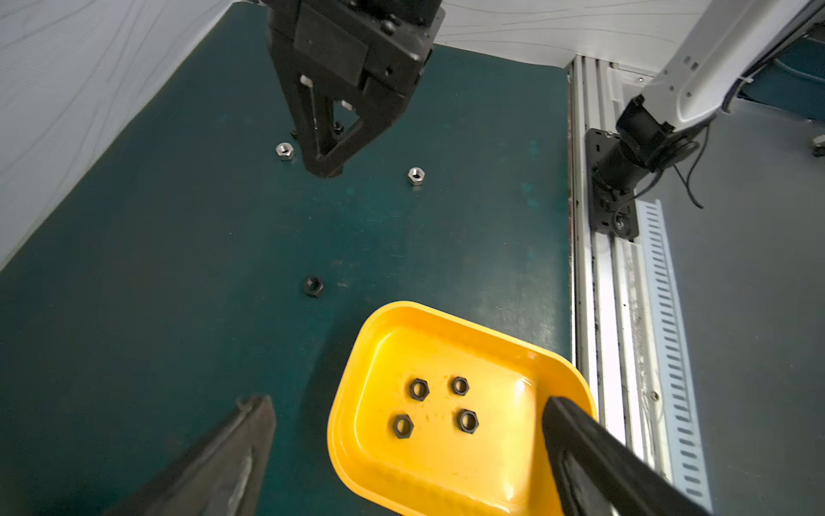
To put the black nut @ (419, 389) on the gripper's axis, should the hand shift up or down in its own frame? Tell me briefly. It's down in the gripper's frame.
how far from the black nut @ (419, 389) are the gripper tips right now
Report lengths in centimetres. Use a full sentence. Right now, the black nut @ (419, 389) is 25.7 centimetres from the gripper tips.
